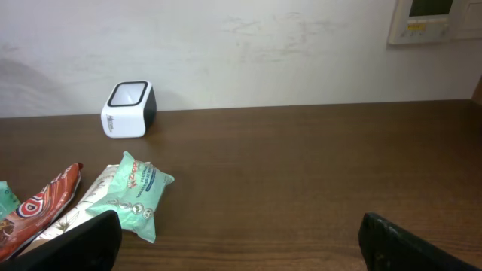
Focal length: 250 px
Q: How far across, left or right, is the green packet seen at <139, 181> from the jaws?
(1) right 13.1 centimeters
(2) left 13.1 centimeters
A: 2
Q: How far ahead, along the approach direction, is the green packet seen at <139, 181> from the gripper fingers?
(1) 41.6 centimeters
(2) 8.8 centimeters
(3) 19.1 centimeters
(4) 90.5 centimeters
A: 3
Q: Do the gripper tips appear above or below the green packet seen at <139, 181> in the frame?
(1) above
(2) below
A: 2
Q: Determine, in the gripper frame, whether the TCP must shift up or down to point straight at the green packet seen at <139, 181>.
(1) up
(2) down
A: 2
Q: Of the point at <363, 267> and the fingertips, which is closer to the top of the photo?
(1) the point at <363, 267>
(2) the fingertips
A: 2
